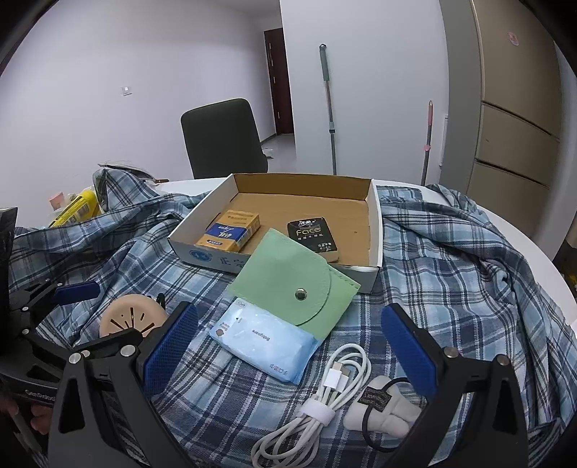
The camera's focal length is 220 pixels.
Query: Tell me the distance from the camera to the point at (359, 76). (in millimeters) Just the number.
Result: 944
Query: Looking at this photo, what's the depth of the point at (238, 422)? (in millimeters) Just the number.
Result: 122
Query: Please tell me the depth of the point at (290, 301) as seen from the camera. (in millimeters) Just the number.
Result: 181
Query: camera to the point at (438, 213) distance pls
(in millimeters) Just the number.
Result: 259
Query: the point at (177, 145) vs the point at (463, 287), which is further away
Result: point at (177, 145)
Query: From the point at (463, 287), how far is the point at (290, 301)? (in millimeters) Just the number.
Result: 193
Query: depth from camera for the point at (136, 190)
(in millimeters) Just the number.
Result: 323
